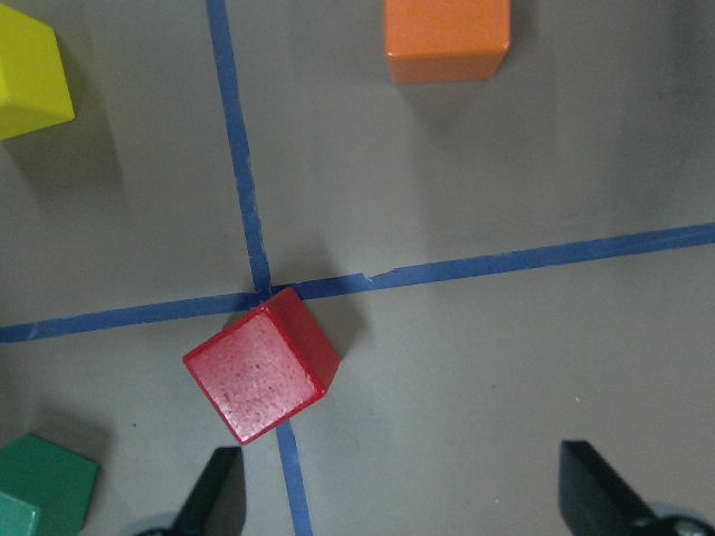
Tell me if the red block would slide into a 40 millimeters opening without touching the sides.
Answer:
nope
